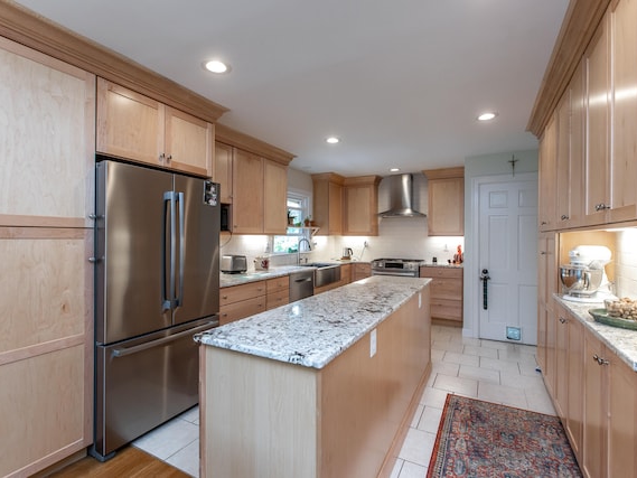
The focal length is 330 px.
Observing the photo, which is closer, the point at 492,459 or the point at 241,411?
the point at 241,411

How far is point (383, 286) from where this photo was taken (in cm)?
258

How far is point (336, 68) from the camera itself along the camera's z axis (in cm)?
215

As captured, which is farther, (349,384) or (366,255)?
(366,255)

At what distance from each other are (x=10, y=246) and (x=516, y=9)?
9.03ft

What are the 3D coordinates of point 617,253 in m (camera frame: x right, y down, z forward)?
(2.07, 0.10, 2.35)

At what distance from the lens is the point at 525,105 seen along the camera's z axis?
2767mm

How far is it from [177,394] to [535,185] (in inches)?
178

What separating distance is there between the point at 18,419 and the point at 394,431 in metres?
2.05

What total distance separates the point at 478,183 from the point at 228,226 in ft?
10.8

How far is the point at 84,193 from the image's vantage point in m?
1.94

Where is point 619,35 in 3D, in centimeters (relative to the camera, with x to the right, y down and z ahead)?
(116, -79, 131)

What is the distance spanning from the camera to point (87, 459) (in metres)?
1.99

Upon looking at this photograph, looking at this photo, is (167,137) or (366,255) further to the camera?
(366,255)

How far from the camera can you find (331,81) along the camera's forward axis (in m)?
2.32

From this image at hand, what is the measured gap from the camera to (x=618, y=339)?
1.37 meters

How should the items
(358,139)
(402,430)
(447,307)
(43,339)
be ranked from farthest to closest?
(447,307) > (358,139) > (402,430) > (43,339)

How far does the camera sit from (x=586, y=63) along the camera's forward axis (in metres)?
1.72

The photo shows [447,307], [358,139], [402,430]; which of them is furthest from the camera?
[447,307]

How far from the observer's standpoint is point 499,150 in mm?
4190

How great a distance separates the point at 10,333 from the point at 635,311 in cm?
304

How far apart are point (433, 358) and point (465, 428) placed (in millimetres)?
1374

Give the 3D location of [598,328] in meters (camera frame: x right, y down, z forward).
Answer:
(1.28, 0.41, 1.55)
